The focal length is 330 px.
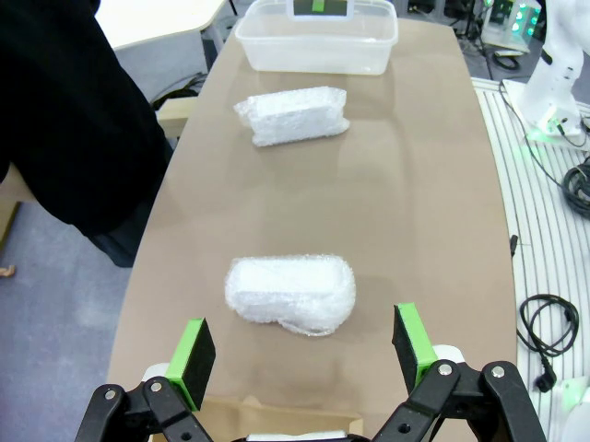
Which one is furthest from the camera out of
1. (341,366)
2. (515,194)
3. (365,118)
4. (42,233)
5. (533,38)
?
(533,38)

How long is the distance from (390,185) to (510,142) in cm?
45.3

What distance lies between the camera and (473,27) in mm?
1949

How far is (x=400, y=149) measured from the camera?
0.559 meters

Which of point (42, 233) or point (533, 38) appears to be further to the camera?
point (533, 38)

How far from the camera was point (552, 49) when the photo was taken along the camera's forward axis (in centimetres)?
54.3

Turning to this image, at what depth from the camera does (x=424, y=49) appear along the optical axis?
27.20 inches

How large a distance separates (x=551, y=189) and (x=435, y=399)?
2.665 feet

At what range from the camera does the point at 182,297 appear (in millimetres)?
473

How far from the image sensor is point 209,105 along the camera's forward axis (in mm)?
652

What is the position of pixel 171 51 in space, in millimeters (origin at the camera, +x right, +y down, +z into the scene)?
(-1014, -1382, 2255)

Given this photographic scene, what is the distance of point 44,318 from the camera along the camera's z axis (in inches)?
57.23

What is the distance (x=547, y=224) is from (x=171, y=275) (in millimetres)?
766

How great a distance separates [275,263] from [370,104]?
0.389 meters

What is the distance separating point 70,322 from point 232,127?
152.8cm

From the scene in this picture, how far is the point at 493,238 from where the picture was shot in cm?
47.0

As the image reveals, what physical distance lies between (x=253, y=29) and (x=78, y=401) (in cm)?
174.0

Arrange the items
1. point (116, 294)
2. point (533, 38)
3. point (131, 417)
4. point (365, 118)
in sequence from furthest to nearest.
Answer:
1. point (533, 38)
2. point (116, 294)
3. point (365, 118)
4. point (131, 417)

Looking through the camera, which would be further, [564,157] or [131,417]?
[564,157]

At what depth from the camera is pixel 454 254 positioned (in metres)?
0.466

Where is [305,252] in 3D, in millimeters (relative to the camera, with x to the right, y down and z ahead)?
(8, 38, 489)

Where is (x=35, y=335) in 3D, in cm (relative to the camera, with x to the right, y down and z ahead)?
(-150.5, 62.1, 141.0)

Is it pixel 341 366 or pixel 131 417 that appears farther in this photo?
pixel 341 366
